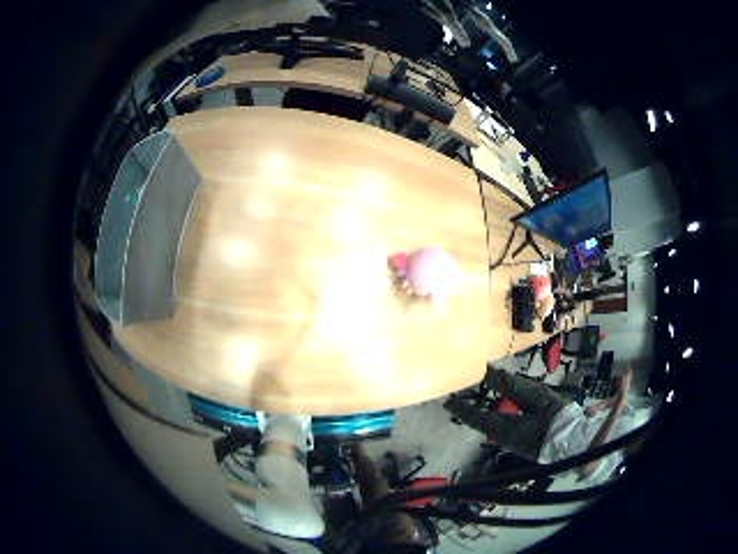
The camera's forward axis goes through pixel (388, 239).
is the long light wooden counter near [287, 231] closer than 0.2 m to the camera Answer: No.
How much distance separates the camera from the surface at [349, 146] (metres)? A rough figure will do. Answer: 0.41
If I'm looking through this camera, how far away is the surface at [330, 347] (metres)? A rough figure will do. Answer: 0.31
